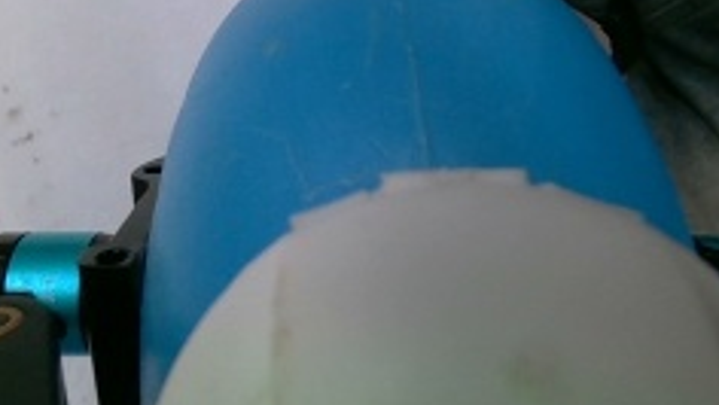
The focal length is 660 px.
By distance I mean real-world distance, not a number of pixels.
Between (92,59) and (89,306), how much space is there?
0.169m

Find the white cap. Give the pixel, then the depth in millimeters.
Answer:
(485,382), 62 millimeters

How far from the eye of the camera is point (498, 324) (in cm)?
6.5

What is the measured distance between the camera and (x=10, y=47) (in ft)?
0.781

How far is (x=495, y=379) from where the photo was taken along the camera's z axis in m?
0.062

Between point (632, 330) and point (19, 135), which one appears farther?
point (19, 135)

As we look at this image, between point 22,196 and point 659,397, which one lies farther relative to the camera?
point 22,196

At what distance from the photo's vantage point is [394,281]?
0.222 ft

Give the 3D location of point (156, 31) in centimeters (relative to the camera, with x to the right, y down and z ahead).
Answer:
(-7.5, -6.3, 24.0)

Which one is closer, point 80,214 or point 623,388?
point 623,388

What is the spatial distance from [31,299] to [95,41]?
175 mm

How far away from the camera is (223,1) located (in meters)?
0.240

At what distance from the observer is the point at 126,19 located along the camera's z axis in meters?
0.240

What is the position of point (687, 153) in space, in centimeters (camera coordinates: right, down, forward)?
(16.7, -2.5, 34.6)

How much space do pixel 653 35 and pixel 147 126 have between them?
0.273m

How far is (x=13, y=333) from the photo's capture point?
82 mm

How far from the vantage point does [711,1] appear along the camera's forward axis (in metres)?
0.332

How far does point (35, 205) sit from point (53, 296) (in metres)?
0.158
